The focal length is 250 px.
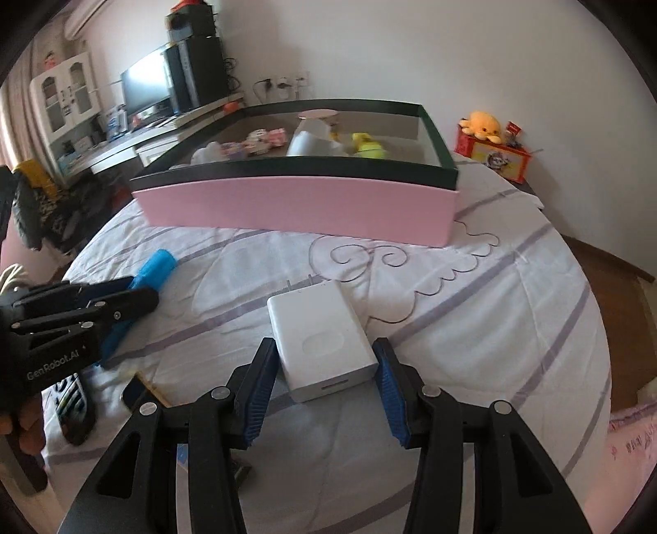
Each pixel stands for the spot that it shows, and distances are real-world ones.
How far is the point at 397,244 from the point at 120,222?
312 mm

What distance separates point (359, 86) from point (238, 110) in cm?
91.9

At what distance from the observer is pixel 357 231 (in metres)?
0.17

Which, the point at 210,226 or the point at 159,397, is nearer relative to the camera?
the point at 159,397

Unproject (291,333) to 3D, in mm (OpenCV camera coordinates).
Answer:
(-14, 23, 108)

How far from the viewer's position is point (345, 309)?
4.57 inches

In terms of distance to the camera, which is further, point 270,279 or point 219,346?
point 270,279

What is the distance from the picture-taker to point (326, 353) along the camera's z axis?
0.10 metres

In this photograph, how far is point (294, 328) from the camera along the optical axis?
109mm

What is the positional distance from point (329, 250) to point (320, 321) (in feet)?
0.22

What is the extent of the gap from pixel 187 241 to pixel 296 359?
15.1cm

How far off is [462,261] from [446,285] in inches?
1.07

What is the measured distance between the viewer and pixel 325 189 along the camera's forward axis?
0.497 ft

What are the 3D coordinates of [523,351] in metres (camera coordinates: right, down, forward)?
(0.110, 0.039, 0.103)

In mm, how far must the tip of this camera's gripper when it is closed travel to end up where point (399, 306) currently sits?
46

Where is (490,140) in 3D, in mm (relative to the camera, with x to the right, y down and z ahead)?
(685, -575, 750)

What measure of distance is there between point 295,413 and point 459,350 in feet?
0.28

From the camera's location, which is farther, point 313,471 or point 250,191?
point 250,191

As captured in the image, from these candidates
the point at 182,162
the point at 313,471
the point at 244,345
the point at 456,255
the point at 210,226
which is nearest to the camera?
the point at 313,471

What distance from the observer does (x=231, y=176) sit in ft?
0.52

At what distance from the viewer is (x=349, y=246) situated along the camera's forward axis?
0.17 m

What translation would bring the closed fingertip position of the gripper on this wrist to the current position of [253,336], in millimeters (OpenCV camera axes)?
(-38, -7, 0)

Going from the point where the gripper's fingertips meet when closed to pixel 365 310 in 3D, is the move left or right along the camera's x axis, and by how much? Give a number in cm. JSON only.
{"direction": "right", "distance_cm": 2.1}

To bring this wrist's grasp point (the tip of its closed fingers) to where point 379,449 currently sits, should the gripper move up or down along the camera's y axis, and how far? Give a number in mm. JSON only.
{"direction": "down", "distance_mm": 34}

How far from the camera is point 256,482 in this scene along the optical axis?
8.0cm

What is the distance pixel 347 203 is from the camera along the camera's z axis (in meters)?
0.16

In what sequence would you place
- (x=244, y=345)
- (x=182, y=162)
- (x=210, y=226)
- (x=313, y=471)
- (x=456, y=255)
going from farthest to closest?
(x=182, y=162), (x=210, y=226), (x=456, y=255), (x=244, y=345), (x=313, y=471)
